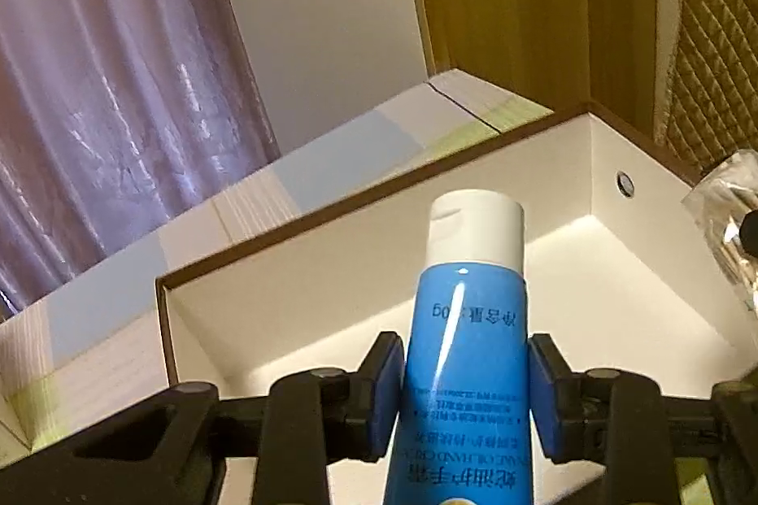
(1) For a 0.05 meters opening, is the white cap at pixel [471, 225] narrow enough? Yes or no?
Solution: yes
(2) Measure the blue hand-cream tube at pixel [462, 446] to the white cap at pixel [471, 225], straight line. In m, please. Roughly is fine.
Solution: 0.06 meters
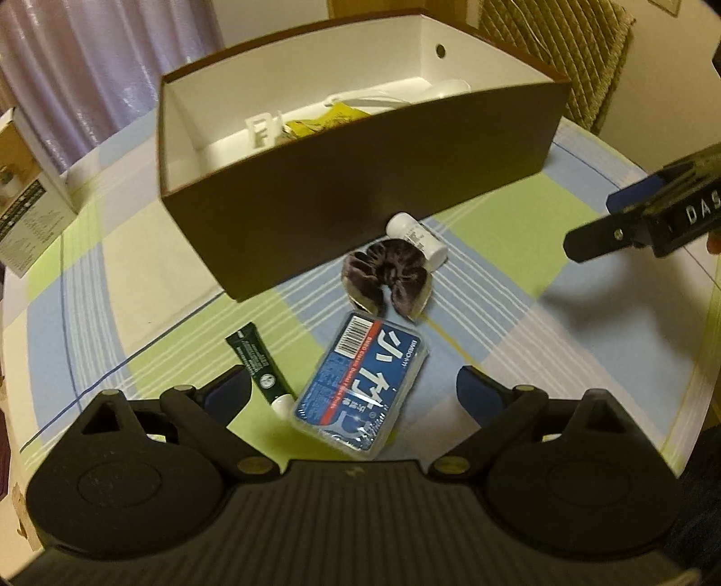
(3) For a 0.035 meters opening, is the blue case at pixel [351, 401] narrow enough? Yes or no?
Solution: no
(4) Measure the dark scrunchie at pixel [394, 263] to the blue case at pixel [351, 401], straight line. In m, please. Roughly is fine.
Solution: 0.10 meters
